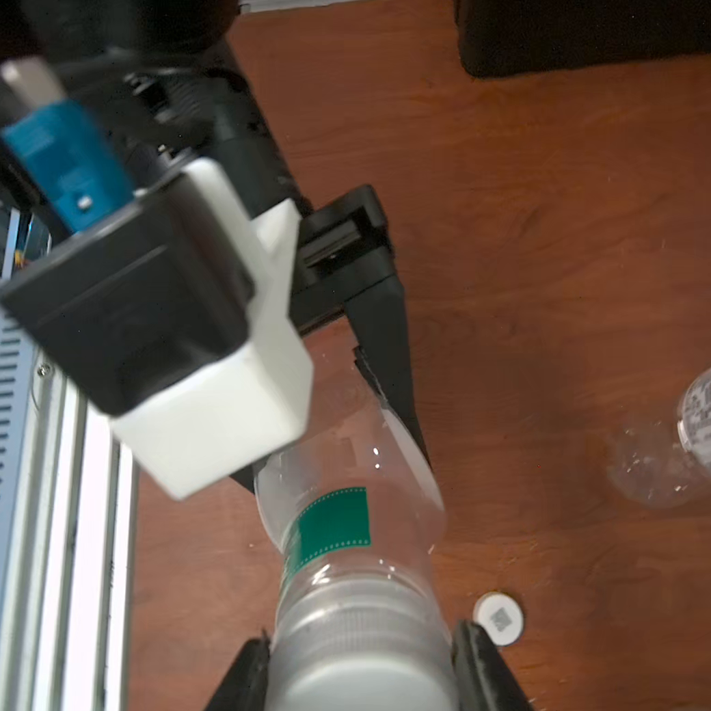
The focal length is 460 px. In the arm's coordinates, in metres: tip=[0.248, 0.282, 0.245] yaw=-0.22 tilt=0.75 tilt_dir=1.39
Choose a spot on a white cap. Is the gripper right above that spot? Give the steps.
White cap: at (362, 709)
Where the gripper would land: (367, 661)
Offset right in the picture ~ -0.002 m
Offset up in the picture ~ -0.007 m
Picture right, in the arm's axes = (cos(yaw), sin(yaw)) = (cos(-0.22), sin(-0.22)) = (0.976, -0.218)
Picture up, in the arm's axes = (-sin(yaw), cos(yaw)) = (0.218, 0.976)
Move = offset right * picture right + offset up * picture up = -0.002 * (0.976, -0.218) + (-0.007) * (0.218, 0.976) = (-0.003, -0.006) m
Goal = tip + move = (0.248, 0.282) + (-0.003, -0.006) = (0.245, 0.276) m
Distance to move = sqrt((-0.003)**2 + (-0.006)**2) = 0.007 m
Lined up (within 0.02 m)? 0.007 < 0.02, so yes
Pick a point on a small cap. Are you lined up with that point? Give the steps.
Small cap: at (499, 615)
Where the gripper would land: (367, 661)
Offset right in the picture ~ 0.082 m
Offset up in the picture ~ -0.022 m, ignoring height (the point only appears above the landing spot because of the viewpoint)
Picture right, in the arm's axes = (cos(yaw), sin(yaw)) = (cos(-0.22), sin(-0.22)) = (0.976, -0.218)
Picture up, in the arm's axes = (-sin(yaw), cos(yaw)) = (0.218, 0.976)
Move = offset right * picture right + offset up * picture up = 0.082 * (0.976, -0.218) + (-0.022) * (0.218, 0.976) = (0.075, -0.039) m
Goal = tip + move = (0.248, 0.282) + (0.075, -0.039) = (0.323, 0.243) m
Distance to move = sqrt(0.075**2 + (-0.039)**2) = 0.085 m
Lined up (within 0.02 m)? 0.085 >= 0.02, so no
